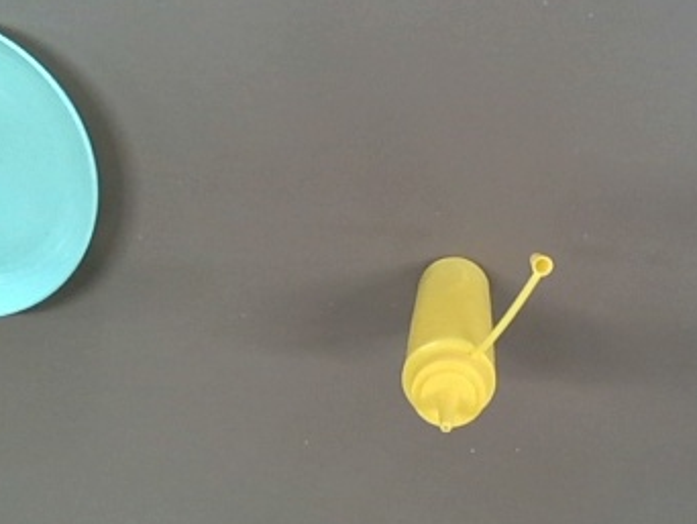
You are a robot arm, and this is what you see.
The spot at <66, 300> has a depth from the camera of 22.5 in.
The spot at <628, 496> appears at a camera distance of 22.1 in.
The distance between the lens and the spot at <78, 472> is 24.3 in.
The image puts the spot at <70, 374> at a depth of 23.2 in.
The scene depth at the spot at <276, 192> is 20.6 in.
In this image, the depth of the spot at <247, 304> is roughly 21.8 in.
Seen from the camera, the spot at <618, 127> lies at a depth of 18.9 in.
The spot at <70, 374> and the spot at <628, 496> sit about 16.5 in from each other.
